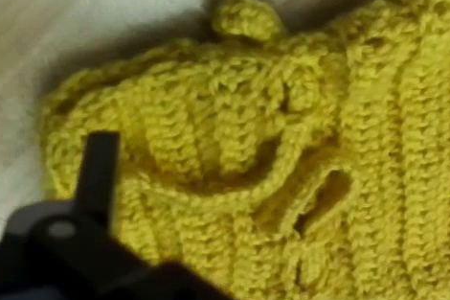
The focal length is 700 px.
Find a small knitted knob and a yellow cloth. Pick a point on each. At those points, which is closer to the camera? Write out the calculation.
Small knitted knob: pixel (244, 17), depth ~ 24.3 cm
Yellow cloth: pixel (316, 142), depth ~ 27.6 cm
Depths: 24.3 < 27.6
Closer: small knitted knob
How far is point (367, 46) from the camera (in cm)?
24.3
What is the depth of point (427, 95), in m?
0.274
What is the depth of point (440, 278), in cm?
31.8
